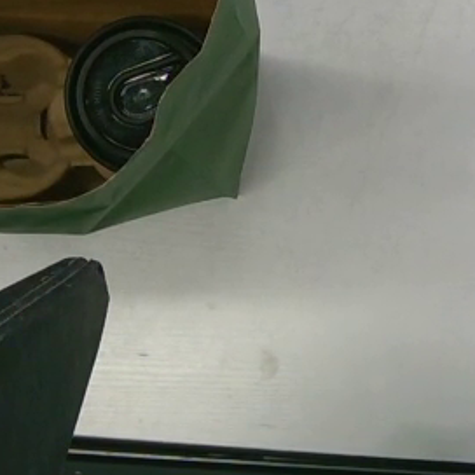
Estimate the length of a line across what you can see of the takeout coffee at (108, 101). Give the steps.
Physical span ≈ 7.9 cm
Edge pixels: (82, 146), (156, 19)
Span in the image = √((156 - 82)² + (146 - 19)²) = 147 px
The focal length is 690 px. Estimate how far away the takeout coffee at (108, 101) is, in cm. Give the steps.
Distance from the camera = focal length · physical span / span in the image = 690 · 7.9 / 147 = 37.1 cm
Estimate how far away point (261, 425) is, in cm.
46.7
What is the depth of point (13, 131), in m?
0.478
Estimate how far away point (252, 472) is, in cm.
46.4
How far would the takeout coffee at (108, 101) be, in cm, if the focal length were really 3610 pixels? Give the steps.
Distance from the camera = focal length · physical span / span in the image = 3610 · 7.9 / 147 = 194.0 cm
